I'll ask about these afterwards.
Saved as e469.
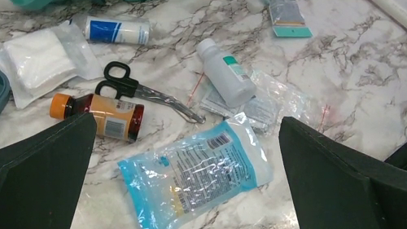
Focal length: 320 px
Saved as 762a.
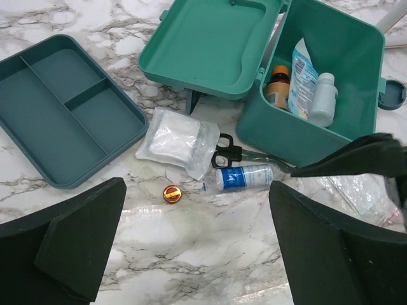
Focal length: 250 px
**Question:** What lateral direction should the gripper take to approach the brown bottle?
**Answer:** right

